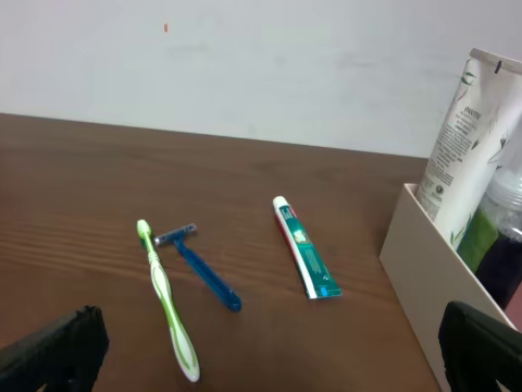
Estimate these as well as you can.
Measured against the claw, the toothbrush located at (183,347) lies left.
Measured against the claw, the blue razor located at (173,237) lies left.
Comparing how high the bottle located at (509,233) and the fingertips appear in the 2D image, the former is higher.
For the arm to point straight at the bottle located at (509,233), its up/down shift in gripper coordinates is 2.8 in down.
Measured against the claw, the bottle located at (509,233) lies right.
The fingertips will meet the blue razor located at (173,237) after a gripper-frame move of 3.8 in to the left, 5.1 in down and 9.6 in forward.
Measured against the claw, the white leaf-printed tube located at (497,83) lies right.
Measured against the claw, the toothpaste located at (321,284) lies right.
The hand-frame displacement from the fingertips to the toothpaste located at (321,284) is 2.1 in to the right, 5.6 in down and 7.3 in forward.
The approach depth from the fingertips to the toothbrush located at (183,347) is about 4.4 in.
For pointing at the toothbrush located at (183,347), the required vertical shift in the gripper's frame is down.
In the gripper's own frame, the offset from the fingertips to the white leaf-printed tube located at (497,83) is 6.5 in to the right, 1.4 in up and 7.3 in forward.
